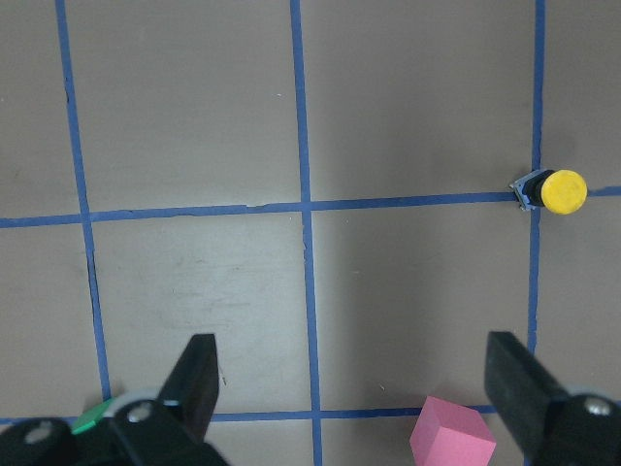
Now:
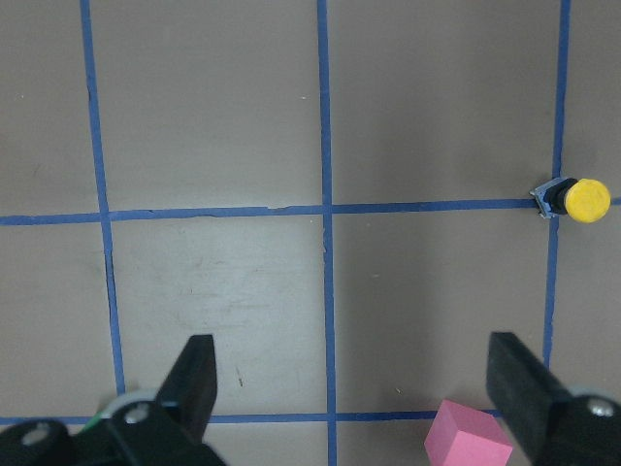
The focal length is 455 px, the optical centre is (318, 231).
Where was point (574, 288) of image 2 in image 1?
[558, 282]
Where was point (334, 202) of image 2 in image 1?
[312, 199]
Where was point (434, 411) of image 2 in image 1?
[418, 407]
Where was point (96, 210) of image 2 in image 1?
[77, 211]
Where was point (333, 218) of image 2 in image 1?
[312, 215]
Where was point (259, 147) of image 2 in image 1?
[236, 145]
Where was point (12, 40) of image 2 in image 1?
out of view
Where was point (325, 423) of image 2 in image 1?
[310, 421]
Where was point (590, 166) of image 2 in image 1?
[569, 157]
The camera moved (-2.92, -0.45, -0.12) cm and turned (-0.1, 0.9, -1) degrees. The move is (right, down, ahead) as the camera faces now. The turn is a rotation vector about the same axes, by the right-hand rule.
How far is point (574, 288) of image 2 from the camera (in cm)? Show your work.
Match in image 1: (558, 282)
Lens distortion: small
Without the rotation = (558, 282) rotated by (0.1, -0.9, 1) degrees = (548, 285)
Parallax in x = 548 - 574 = -26 px
Pixels from centre = 548 - 318 = 230 px
Depth = (focal length * move right - pixels from centre * move ahead) / parallax = (455 * (-2.92) - 230 * (-0.12)) / (-26) = (-1328.6 - (-27.6)) / (-26) = -1301 / (-26) = 50.0 cm
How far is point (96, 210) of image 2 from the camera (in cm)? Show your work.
Match in image 1: (77, 211)
Lens distortion: small
Without the rotation = (77, 211) rotated by (0.1, -0.9, 1) degrees = (68, 206)
Parallax in x = 68 - 96 = -28 px
Pixels from centre = 68 - 318 = -250 px
Depth = (focal length * move right - pixels from centre * move ahead) / parallax = (455 * (-2.92) - (-250) * (-0.12)) / (-28) = (-1328.6 - 30) / (-28) = -1358.6 / (-28) = 48.5 cm
